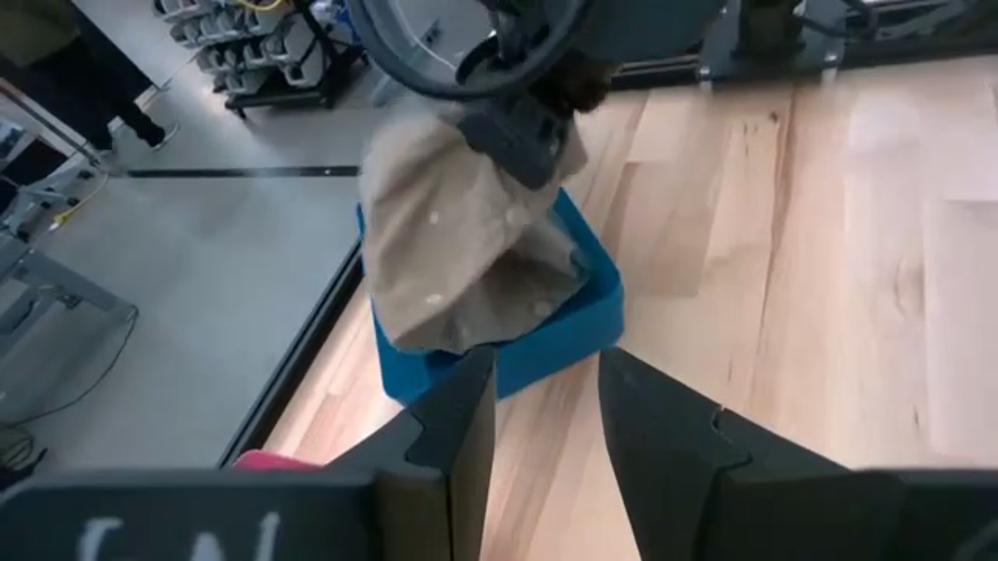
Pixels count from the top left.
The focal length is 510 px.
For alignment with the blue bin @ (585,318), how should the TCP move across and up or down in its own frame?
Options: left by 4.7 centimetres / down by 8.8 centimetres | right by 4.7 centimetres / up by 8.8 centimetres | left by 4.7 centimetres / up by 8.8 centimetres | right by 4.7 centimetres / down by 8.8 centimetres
right by 4.7 centimetres / down by 8.8 centimetres

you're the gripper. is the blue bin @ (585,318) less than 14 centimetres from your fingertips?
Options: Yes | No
No

